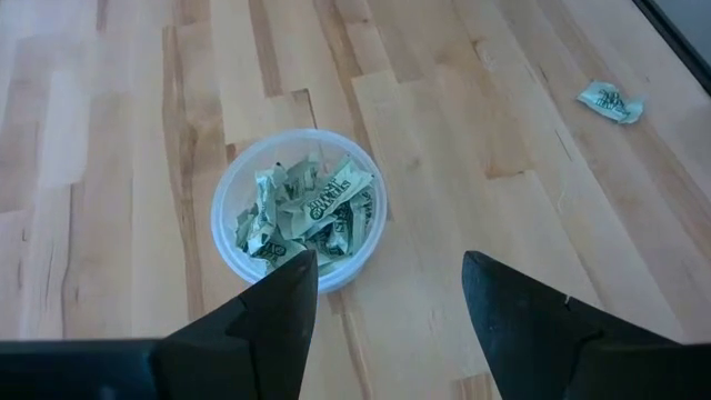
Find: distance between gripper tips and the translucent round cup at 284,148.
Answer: It's 0.151 m.
